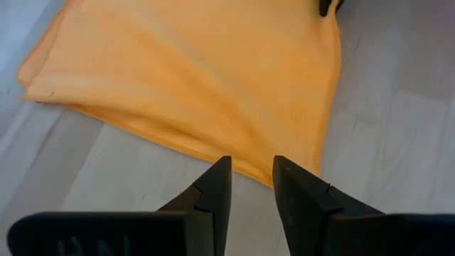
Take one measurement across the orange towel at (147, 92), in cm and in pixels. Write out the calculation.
True size ≈ 30.0 cm
Opposite edges: (25, 92), (333, 92)
Size in pixels = 333 − 25 = 308 px
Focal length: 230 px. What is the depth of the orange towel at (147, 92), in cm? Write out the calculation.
Depth = focal length × true size / size in pixels = 230 × 30.0 / 308 = 22.4 cm
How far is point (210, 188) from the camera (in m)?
0.07
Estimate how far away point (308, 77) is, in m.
0.20
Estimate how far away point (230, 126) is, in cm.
19.4
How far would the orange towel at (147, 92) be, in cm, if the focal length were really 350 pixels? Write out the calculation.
Depth = focal length × true size / size in pixels = 350 × 30.0 / 308 = 34.1 cm
